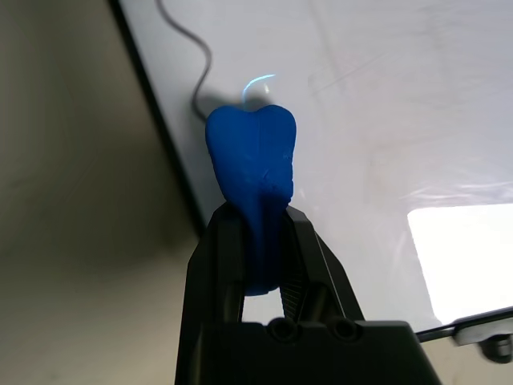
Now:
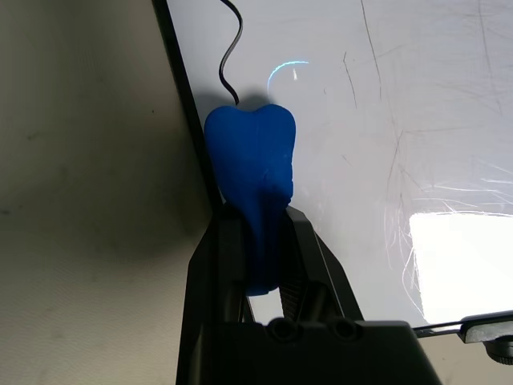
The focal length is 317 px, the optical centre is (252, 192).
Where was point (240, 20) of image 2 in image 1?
[208, 56]
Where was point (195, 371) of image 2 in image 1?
on the gripper
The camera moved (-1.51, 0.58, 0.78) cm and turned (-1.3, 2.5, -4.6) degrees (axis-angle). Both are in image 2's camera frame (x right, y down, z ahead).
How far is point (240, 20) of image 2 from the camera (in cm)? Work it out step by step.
Same point in image 1: (208, 56)
Lens distortion: small
Without the rotation = (208, 56) rotated by (1.3, -2.5, 4.6) degrees = (205, 43)
Parallax in x = 205 - 240 = -35 px
Pixels from centre = 205 - 252 = -47 px
Depth = (focal length * move right - pixels from centre * move ahead) / parallax = (317 * (-1.51) - (-47) * 0.78) / (-35) = (-478.67 - (-36.66)) / (-35) = -442.01 / (-35) = 12.6 cm
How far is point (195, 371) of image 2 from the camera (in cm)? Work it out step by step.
Same point in image 1: it moves with the camera, so can't triangulate
Depth ≈ 6.2 cm
